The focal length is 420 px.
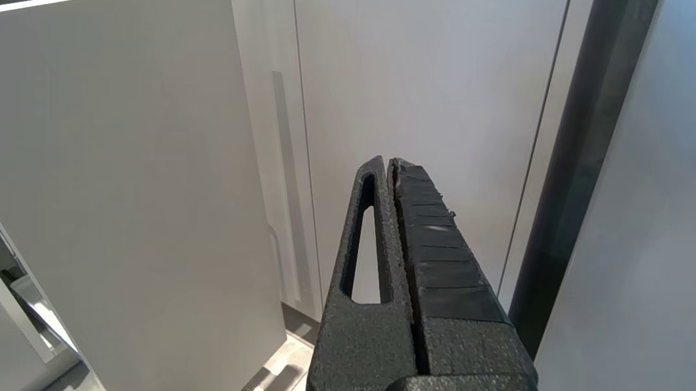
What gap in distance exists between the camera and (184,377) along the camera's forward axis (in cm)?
63.4

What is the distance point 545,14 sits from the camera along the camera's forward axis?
14.60 inches

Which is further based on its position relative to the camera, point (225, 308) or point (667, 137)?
point (225, 308)

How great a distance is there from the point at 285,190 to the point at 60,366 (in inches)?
21.64

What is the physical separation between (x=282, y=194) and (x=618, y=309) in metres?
0.506

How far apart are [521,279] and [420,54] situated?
31.3 centimetres

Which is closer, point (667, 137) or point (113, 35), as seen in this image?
point (667, 137)

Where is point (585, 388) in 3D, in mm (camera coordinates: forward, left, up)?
(440, -252, -204)

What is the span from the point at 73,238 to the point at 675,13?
52.8 centimetres

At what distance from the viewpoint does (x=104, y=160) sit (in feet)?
1.383

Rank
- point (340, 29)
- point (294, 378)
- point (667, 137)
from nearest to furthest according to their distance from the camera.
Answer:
point (667, 137), point (340, 29), point (294, 378)

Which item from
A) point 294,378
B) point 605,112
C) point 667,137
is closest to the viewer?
point 667,137

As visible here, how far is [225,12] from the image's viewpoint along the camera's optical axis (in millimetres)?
482

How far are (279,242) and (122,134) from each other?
1.346 feet

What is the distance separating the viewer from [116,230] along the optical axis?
0.457 meters

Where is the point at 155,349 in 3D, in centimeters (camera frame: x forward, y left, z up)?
(56.3, 25.7, -20.5)

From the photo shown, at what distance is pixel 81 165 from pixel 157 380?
1.114ft

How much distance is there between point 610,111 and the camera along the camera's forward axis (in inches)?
14.95

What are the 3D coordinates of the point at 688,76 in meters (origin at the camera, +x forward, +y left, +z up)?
(0.261, -0.219, 0.076)

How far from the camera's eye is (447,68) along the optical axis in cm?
44.5

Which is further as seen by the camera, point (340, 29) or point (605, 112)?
point (340, 29)

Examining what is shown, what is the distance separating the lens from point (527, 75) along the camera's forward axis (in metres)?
0.405

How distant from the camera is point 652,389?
391 mm
